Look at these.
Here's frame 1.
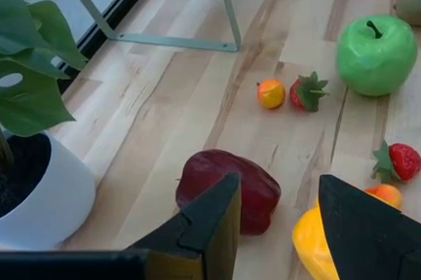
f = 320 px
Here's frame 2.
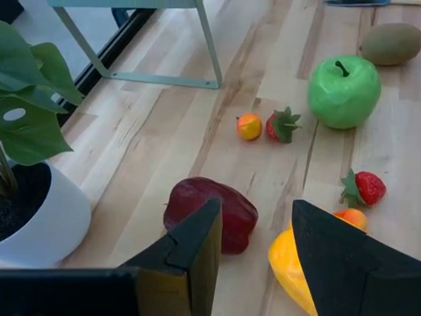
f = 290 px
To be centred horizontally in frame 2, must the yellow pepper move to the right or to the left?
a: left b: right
a
